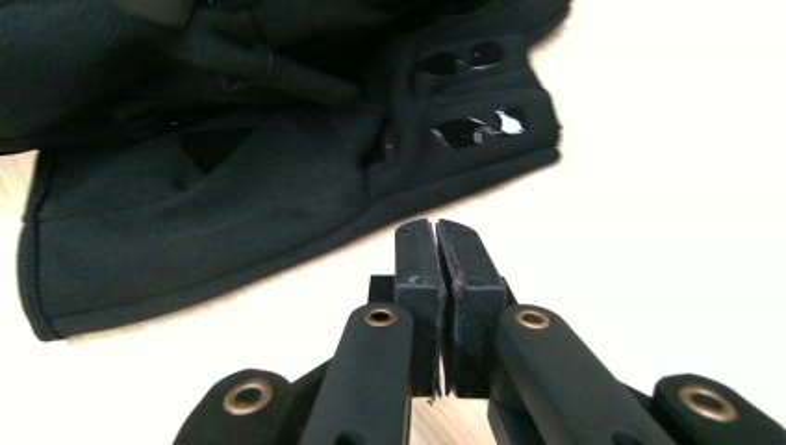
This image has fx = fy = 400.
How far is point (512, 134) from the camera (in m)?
0.144
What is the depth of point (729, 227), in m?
0.125
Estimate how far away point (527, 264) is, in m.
0.127
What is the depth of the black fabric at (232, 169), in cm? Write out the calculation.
Real span ≈ 19.2 cm
Edge pixels: (36, 169), (531, 169)
Span in the image = 531 - 36 = 495 px
Depth = focal length × real span / span in the image = 400 × 19.2 / 495 = 15.5 cm
